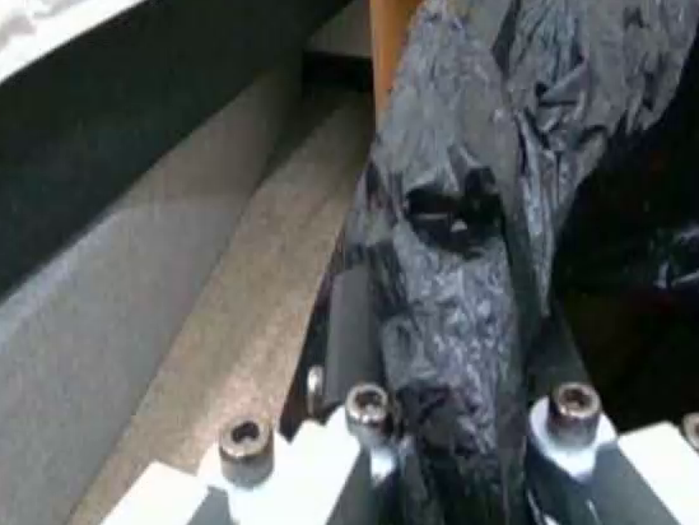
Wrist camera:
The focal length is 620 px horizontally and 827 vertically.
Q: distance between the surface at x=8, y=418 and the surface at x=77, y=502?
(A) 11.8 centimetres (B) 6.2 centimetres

(A)

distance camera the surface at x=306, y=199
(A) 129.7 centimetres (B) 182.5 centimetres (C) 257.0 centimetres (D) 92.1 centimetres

(D)

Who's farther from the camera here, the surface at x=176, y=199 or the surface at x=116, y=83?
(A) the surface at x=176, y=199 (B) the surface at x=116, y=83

(A)

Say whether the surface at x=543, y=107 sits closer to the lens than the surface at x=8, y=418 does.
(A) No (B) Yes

(B)

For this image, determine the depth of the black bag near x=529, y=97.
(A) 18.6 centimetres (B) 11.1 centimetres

(B)

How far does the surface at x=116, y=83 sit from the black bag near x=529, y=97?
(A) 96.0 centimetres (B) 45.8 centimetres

(B)

